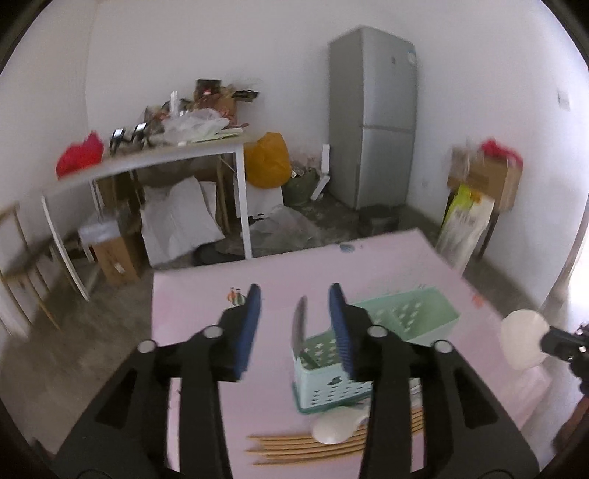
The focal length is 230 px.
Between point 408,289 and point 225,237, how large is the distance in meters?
1.339

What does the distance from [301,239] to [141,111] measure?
1842 millimetres

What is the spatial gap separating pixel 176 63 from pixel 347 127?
1663 mm

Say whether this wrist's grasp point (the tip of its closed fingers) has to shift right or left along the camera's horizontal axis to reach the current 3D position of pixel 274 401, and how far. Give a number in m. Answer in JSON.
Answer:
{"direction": "left", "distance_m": 0.029}

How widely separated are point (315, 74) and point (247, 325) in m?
2.294

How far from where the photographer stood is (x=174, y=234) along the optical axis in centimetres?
129.0

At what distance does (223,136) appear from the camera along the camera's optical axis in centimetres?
84.5

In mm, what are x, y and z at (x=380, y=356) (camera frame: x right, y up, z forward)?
(32, -47, 73)

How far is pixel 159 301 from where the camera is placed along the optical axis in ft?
1.333

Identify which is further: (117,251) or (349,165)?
(349,165)

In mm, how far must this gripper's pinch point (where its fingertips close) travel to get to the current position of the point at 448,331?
191

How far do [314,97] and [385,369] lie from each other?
2.260m

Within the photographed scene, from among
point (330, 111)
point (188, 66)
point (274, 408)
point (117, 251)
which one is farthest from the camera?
point (330, 111)

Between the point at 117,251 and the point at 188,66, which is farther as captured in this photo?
the point at 188,66

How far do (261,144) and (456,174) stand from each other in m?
1.453

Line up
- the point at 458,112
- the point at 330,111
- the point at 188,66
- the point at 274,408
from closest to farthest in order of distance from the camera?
the point at 274,408, the point at 458,112, the point at 188,66, the point at 330,111

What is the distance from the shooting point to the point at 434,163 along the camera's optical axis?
1.651 meters

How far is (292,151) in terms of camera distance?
205.5 centimetres

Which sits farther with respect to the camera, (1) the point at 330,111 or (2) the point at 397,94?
(1) the point at 330,111

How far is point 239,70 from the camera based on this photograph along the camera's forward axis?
1.574m

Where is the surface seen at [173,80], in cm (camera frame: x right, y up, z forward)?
(-108.2, 136.2, 143.5)

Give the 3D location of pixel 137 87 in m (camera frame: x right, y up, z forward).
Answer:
(-1.441, 1.333, 1.342)

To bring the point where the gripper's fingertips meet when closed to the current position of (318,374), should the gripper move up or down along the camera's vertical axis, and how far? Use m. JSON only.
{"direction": "down", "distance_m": 0.080}

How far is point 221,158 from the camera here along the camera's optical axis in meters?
1.612

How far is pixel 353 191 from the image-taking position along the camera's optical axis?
188.4 centimetres

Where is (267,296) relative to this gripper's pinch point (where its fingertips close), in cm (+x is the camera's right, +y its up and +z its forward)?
(-5.5, -8.8, 30.5)

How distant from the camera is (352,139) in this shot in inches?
67.80
